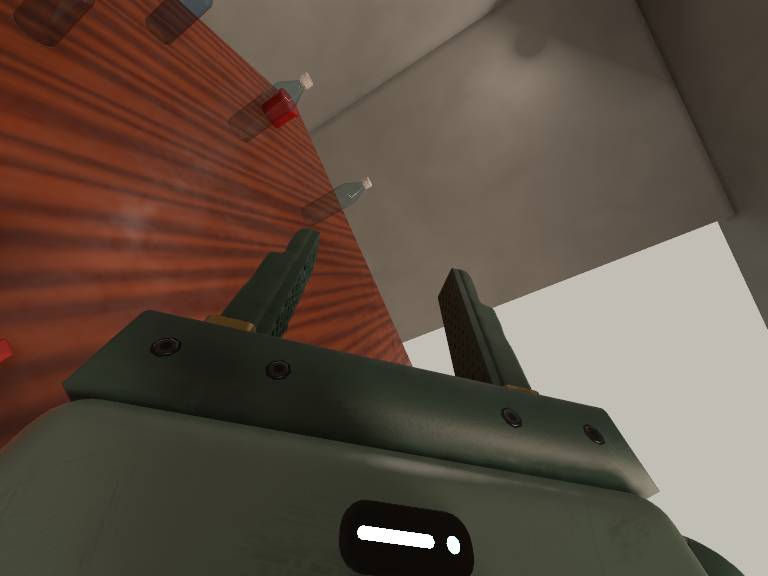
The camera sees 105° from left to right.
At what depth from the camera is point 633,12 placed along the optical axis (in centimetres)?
163.2

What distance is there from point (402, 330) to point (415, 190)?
99.3 centimetres

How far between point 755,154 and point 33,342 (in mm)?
2452

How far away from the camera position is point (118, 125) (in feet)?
1.531

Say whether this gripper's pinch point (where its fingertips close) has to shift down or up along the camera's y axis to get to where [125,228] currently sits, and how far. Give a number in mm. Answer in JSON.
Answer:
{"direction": "up", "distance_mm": 72}

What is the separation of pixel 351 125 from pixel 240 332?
2.353 meters

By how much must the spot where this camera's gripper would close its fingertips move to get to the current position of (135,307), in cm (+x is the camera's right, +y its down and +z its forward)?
(-31.9, 3.6, 22.7)

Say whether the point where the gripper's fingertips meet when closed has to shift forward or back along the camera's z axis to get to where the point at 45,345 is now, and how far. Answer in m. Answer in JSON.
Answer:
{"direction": "forward", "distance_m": 0.138}

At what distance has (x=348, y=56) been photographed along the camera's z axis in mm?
1676

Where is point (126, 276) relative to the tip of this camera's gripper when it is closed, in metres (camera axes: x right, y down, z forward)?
(-0.336, -0.004, 0.233)

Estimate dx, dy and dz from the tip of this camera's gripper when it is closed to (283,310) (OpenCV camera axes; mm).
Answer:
(-32, 19, -56)

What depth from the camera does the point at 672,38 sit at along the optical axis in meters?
1.521

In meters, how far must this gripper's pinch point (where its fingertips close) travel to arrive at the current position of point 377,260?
2.005

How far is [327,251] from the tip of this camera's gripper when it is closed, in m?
0.882

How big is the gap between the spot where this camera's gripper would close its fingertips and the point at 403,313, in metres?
2.000

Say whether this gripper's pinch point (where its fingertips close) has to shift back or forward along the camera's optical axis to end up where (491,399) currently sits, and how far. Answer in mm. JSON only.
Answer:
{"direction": "back", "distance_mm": 85}

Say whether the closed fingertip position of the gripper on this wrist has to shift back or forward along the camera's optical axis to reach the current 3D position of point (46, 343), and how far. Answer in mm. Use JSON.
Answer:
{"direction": "forward", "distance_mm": 139}

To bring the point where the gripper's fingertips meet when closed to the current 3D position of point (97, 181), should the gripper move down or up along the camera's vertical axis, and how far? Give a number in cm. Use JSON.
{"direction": "up", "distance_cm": 13.4}

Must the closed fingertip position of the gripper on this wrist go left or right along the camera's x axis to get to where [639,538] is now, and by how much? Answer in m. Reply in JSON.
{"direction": "right", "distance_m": 0.044}

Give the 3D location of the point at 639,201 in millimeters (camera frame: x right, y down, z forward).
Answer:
(1484, -502, 1712)
